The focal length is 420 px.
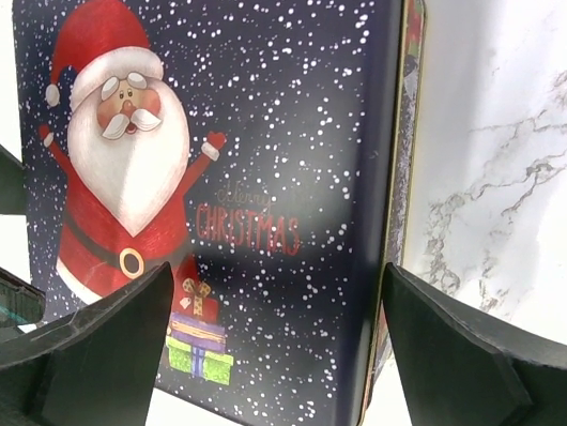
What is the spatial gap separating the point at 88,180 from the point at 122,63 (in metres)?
0.050

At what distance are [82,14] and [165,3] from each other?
0.042 meters

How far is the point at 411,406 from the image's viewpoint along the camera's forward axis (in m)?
0.117

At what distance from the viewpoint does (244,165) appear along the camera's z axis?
0.138 meters

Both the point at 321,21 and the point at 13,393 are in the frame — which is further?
the point at 321,21

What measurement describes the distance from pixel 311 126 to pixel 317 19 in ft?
0.100

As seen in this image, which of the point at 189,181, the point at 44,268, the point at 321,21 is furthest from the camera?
the point at 44,268

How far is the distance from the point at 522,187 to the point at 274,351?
0.113 metres

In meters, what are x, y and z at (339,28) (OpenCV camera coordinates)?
(0.016, -0.052, 0.118)

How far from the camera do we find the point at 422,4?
0.518 ft

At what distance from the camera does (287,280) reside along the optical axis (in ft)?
0.445

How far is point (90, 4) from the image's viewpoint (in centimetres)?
15.9

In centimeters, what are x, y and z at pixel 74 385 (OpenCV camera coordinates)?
(-4.0, 3.3, 7.8)

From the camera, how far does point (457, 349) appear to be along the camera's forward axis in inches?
3.41

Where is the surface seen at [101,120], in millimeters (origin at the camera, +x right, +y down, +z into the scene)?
(-72, -37, 165)

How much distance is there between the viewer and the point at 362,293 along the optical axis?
12.8 centimetres

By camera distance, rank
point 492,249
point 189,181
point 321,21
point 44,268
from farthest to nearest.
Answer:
point 44,268 > point 492,249 > point 189,181 > point 321,21

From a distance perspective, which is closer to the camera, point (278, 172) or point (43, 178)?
point (278, 172)

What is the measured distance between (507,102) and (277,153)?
94mm

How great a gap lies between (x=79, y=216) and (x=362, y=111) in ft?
0.422

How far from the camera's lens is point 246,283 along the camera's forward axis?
14.3cm

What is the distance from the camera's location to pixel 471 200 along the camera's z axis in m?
0.170

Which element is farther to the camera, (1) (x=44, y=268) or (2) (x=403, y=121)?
(1) (x=44, y=268)
